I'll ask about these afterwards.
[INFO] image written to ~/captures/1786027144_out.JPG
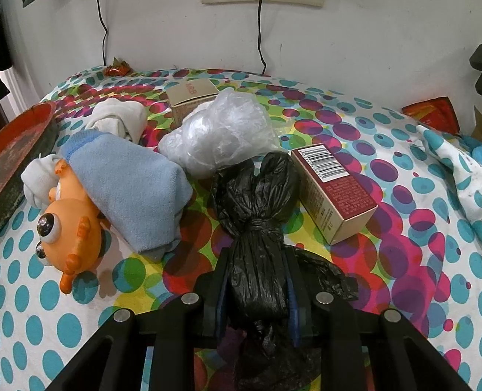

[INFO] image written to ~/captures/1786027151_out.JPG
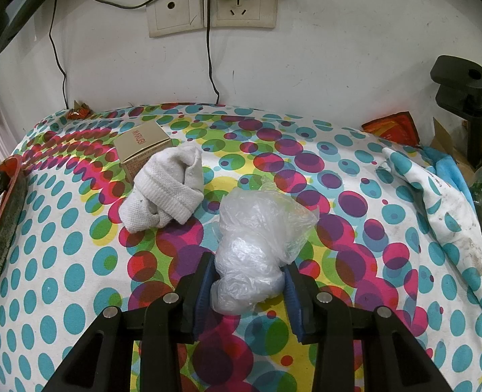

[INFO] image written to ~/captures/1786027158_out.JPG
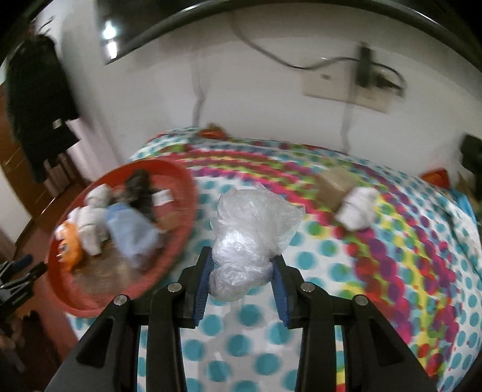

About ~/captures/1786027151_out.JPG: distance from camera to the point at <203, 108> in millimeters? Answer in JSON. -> {"result_mm": 276}
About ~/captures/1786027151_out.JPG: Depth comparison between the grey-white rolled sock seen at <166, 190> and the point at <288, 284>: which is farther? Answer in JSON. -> {"result": "grey-white rolled sock seen at <166, 190>"}
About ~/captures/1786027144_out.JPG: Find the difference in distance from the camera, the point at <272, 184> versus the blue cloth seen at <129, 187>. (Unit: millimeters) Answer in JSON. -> {"result_mm": 20}
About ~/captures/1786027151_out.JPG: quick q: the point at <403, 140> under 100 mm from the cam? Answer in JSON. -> {"result": false}
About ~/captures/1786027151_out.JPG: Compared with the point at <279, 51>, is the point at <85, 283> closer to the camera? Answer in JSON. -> {"result": true}
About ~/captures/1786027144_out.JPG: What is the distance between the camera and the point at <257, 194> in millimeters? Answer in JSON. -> {"result_mm": 134}
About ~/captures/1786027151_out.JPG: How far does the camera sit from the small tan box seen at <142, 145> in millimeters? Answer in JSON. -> {"result_mm": 146}
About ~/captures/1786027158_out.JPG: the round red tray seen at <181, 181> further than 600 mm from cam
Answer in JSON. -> {"result": false}
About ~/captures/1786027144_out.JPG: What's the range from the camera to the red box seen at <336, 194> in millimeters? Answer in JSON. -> {"result_mm": 125}
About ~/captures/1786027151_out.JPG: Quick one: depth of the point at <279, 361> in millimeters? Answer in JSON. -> {"result_mm": 87}
